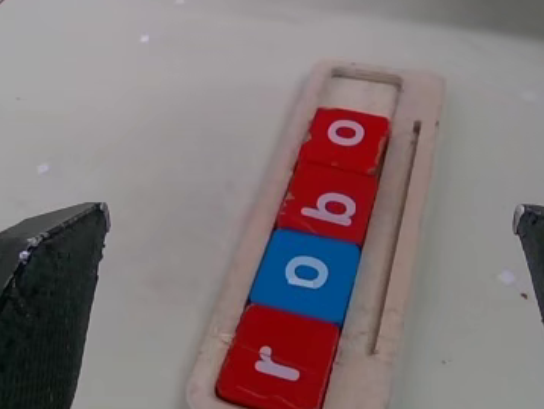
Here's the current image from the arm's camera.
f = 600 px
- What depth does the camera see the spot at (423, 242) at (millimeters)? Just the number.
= 210
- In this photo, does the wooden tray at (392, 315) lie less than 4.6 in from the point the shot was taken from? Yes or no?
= no
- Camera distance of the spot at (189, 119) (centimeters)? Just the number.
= 24.9
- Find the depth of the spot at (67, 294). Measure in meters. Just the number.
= 0.083
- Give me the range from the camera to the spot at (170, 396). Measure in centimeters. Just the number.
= 17.7
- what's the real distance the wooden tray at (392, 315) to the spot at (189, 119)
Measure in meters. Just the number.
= 0.118
